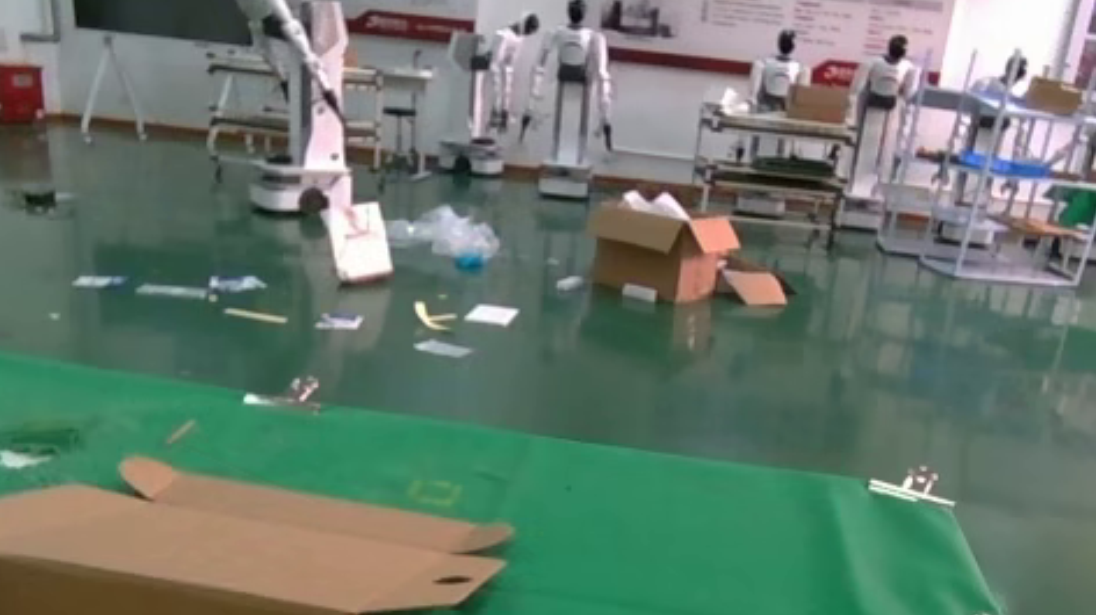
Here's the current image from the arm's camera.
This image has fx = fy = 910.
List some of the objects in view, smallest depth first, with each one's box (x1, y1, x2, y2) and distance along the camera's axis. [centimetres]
white paper sheet: [462, 304, 520, 327], 400.6 cm
open cardboard box: [587, 202, 741, 304], 443.6 cm
clear plastic bag: [385, 204, 499, 269], 508.6 cm
white humanoid robot: [850, 35, 920, 200], 673.6 cm
white humanoid robot: [750, 30, 810, 114], 690.7 cm
white humanoid robot: [439, 12, 539, 176], 716.6 cm

